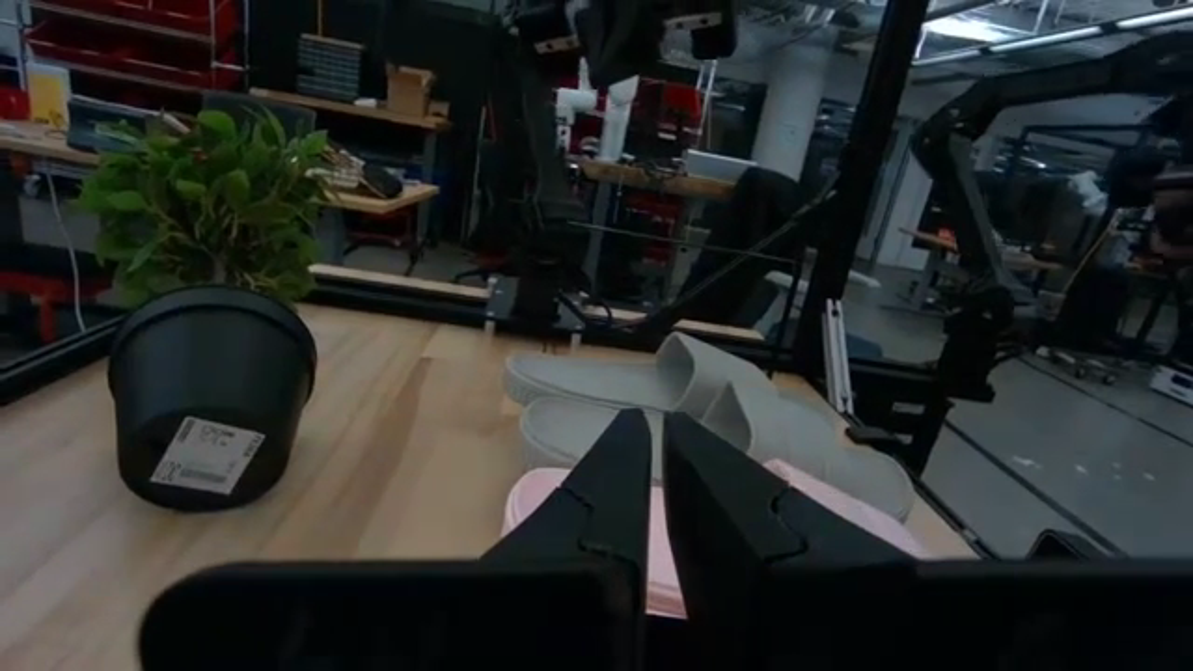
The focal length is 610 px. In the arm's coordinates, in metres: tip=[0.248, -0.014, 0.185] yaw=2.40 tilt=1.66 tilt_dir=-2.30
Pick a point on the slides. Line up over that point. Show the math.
Slides: at (709, 403)
Spot straight below the gripper: below the picture
Gap right in the picture ≈ 0.087 m
Gap up in the picture ≈ 0.305 m
Picture right, in the arm's axes = (cos(yaw), sin(yaw)) = (cos(2.40), sin(2.40)) = (-0.737, 0.675)
Picture up, in the arm's axes = (-sin(yaw), cos(yaw)) = (-0.675, -0.737)
Move = gap right × picture right + gap up × picture up = 0.087 × (-0.737, 0.675) + 0.305 × (-0.675, -0.737) = (-0.270, -0.166) m
Goal = tip + move = (0.248, -0.014) + (-0.270, -0.166) = (-0.022, -0.180) m
Distance to move = √((-0.270)² + (-0.166)²) = 0.317 m
Already lined up (within 0.02 m)? 0.317 ≥ 0.02, so no
